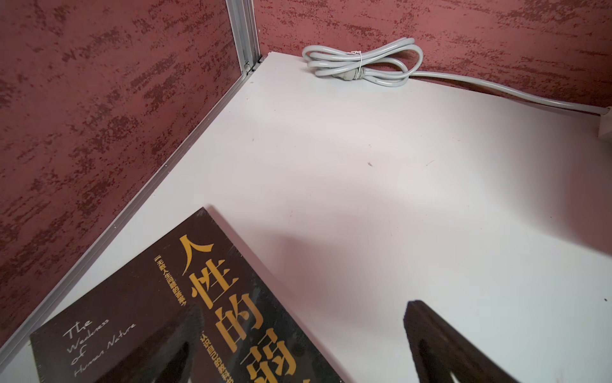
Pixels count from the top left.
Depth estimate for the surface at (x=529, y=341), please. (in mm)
169 mm

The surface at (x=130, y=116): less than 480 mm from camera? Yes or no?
Yes

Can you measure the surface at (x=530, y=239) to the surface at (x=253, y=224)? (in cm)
27.8 cm

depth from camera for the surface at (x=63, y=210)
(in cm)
21.7 cm

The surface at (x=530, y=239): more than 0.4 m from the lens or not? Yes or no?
No

